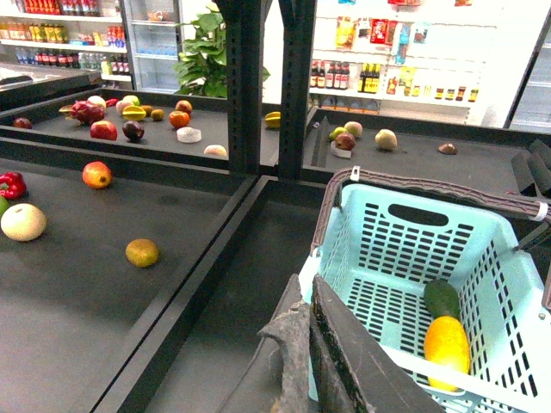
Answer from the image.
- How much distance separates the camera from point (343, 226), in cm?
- 60.4 centimetres.
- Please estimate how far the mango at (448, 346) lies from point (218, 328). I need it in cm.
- 36.7 centimetres.
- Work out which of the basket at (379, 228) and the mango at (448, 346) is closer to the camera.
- The mango.
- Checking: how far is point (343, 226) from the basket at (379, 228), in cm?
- 10.2 centimetres.
